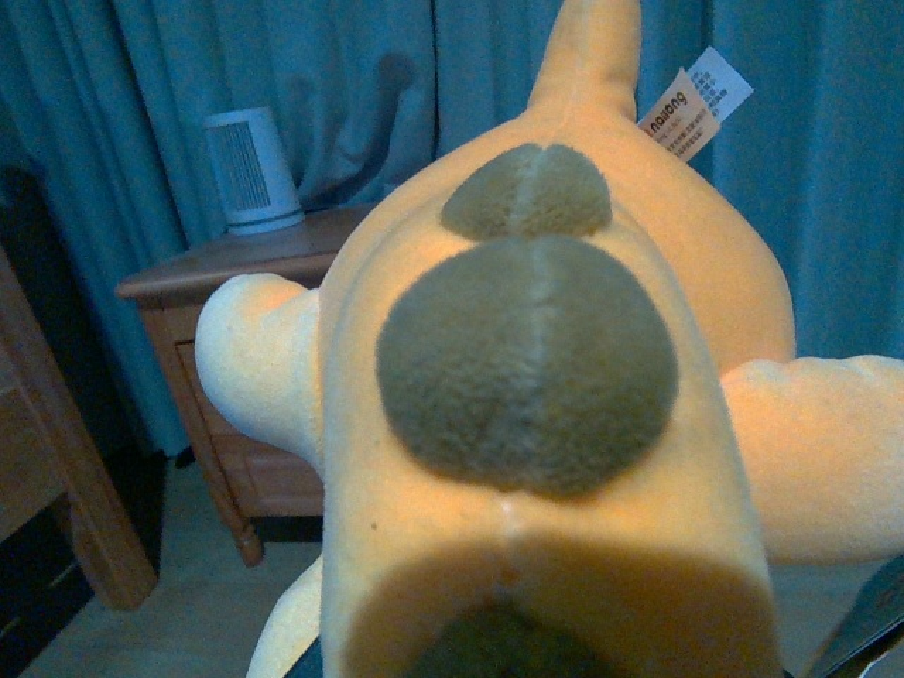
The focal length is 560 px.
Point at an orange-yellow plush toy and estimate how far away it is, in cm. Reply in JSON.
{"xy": [538, 377], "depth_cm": 5.7}
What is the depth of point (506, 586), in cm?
6.1
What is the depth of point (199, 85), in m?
0.917
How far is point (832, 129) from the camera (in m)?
0.766
